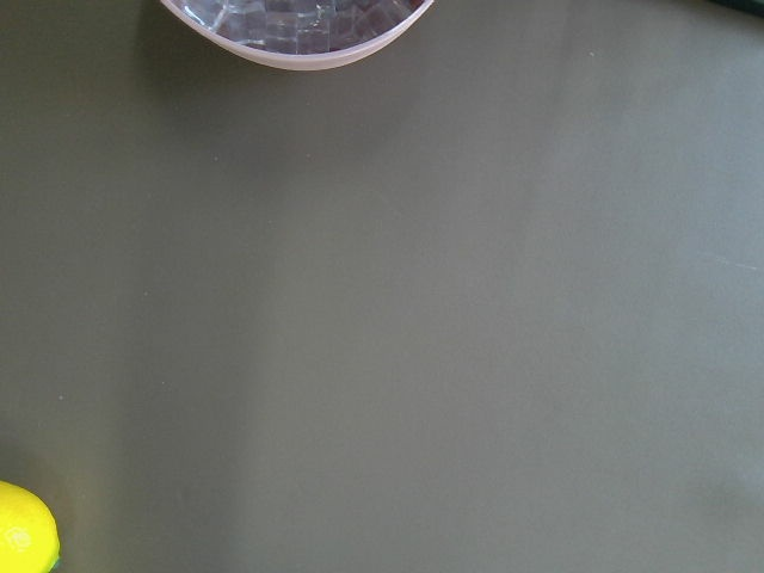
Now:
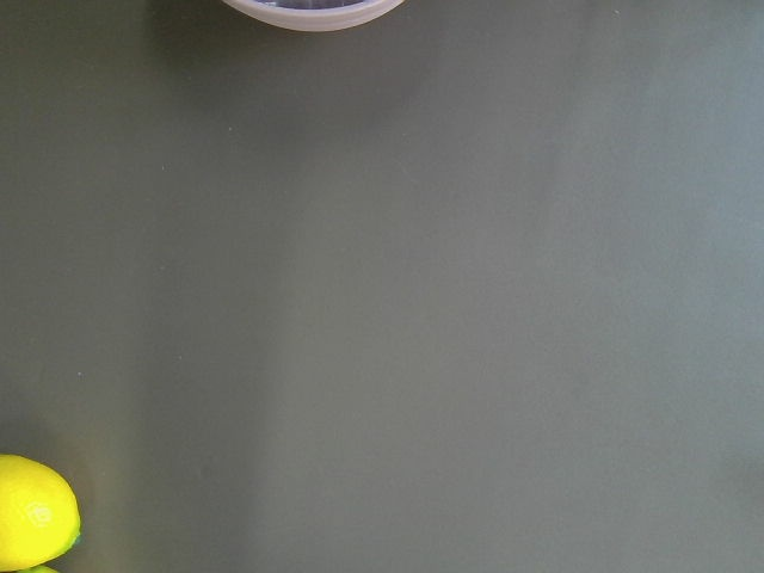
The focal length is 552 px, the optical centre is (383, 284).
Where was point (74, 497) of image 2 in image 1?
[54, 521]
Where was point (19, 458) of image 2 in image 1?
[2, 484]
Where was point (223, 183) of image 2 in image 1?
[208, 211]
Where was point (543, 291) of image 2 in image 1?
[519, 321]
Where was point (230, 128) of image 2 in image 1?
[216, 158]
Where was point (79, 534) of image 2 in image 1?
[58, 557]
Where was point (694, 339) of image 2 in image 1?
[662, 368]
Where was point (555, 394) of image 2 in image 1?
[529, 420]
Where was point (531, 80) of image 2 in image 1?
[510, 118]
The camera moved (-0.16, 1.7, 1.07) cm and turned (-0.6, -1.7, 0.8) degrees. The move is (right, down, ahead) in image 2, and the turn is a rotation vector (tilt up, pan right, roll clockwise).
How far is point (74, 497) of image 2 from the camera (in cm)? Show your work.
Match in image 1: (54, 521)
Lens distortion: small
With the camera's turn undone = (54, 521) rotated by (0.6, 1.7, -0.8) degrees = (80, 515)
Parallax in y = 515 - 497 = 18 px
Pixels from centre = 515 - 284 = 231 px
Depth = (focal length * move down - pixels from centre * move ahead) / parallax = (552 * 1.7 - 231 * 1.07) / 18 = (938.4 - 247.17) / 18 = 691.23 / 18 = 38.4 cm
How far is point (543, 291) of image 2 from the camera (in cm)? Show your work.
Match in image 1: (519, 321)
Lens distortion: small
With the camera's turn undone = (519, 321) rotated by (0.6, 1.7, -0.8) degrees = (537, 313)
Parallax in y = 313 - 291 = 22 px
Pixels from centre = 313 - 284 = 29 px
Depth = (focal length * move down - pixels from centre * move ahead) / parallax = (552 * 1.7 - 29 * 1.07) / 22 = (938.4 - 31.03) / 22 = 907.37 / 22 = 41.2 cm
